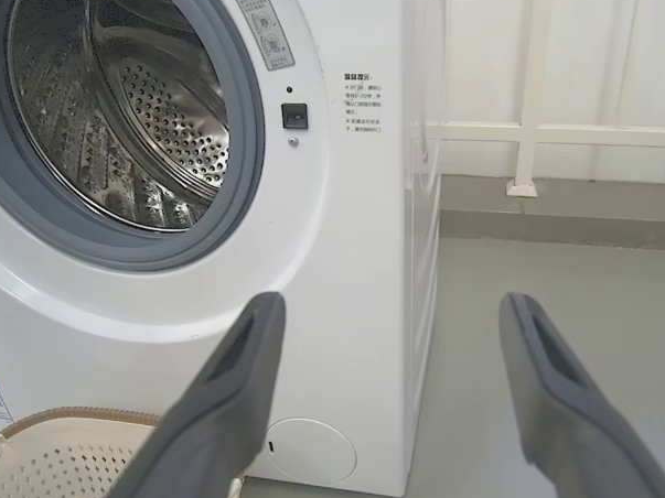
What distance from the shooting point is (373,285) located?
477 mm

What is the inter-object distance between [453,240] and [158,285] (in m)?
0.759

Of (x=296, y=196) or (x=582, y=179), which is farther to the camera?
(x=582, y=179)

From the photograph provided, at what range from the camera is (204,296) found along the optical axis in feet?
1.844

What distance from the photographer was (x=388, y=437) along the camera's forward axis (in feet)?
1.847

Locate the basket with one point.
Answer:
(22,475)

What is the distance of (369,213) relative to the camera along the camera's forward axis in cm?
44.5

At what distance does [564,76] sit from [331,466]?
953 mm

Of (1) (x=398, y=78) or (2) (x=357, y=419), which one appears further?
(2) (x=357, y=419)

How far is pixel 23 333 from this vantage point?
2.072 ft

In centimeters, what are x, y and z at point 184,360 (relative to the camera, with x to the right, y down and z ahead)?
(-15.5, 11.6, 58.8)

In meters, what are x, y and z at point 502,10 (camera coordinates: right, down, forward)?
(0.353, -0.502, 1.093)

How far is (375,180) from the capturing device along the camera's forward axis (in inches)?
16.93

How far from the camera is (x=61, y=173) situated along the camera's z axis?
0.614m

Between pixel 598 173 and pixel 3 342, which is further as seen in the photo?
pixel 598 173

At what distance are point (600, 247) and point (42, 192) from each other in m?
1.019

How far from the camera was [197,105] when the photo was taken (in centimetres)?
76.4

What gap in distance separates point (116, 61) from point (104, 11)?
0.065 m
